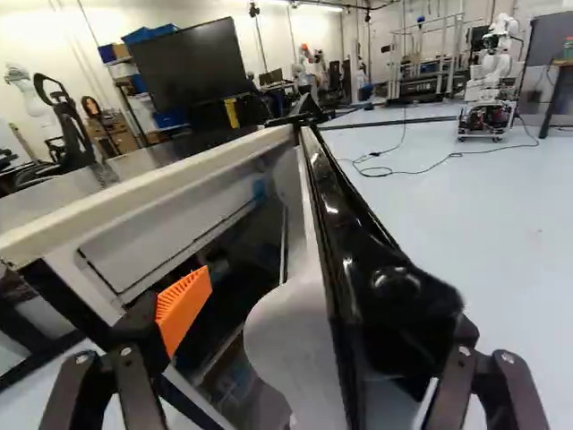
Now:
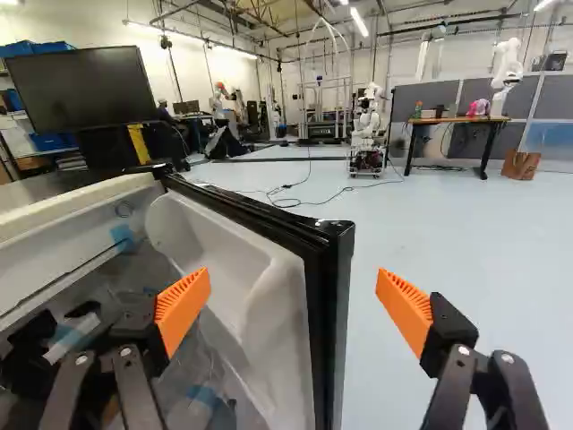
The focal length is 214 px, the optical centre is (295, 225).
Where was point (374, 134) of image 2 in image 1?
[501, 83]
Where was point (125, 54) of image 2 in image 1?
[223, 26]
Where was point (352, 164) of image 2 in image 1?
[463, 124]
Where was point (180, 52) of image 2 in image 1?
[265, 18]
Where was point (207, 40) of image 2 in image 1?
[292, 0]
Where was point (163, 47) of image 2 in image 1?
[251, 15]
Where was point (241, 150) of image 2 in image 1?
[322, 117]
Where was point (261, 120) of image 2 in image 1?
[343, 82]
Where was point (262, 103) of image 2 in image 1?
[345, 62]
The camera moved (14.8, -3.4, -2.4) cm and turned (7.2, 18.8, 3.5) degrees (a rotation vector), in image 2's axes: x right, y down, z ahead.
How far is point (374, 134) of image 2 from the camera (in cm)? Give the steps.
Same point in image 1: (501, 83)
Lens distortion: too large to triangulate
Depth by eye: about 287.2 cm
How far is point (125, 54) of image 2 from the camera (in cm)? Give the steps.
Same point in image 1: (223, 26)
Lens distortion: too large to triangulate
Depth by eye: about 205.9 cm
